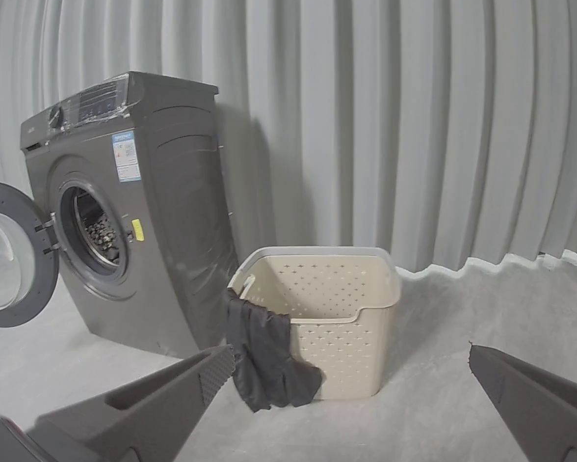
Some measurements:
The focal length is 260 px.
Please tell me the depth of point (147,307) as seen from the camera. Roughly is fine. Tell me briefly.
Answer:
Close to 73 cm.
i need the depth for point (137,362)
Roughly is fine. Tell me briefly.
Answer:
82 cm or so.
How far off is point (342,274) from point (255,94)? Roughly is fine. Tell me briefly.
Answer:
Straight line: 77 cm.
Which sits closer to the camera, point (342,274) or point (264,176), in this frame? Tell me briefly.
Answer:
The closer one is point (342,274).
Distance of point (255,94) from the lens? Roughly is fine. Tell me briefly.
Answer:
96 cm, roughly.
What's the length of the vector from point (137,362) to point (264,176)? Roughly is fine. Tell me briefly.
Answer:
approx 86 cm
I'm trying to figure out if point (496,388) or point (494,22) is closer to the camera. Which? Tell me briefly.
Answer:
Point (496,388) is closer.
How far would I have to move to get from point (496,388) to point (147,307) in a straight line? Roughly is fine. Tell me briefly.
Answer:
Straight line: 85 cm.
